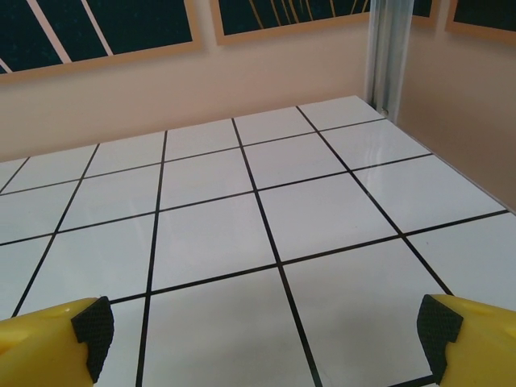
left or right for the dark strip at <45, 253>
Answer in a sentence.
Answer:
Aligning the TCP with the dark strip at <45, 253> requires a shift to the left.
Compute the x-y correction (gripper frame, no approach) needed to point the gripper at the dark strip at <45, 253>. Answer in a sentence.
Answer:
Aligning the claw with the dark strip at <45, 253> in the gripper frame takes 7.7 inches left and 4.0 inches down.
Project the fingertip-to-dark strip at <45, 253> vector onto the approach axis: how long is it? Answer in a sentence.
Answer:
The remaining forward travel before the fingers are even with the dark strip at <45, 253> is 6.5 inches.
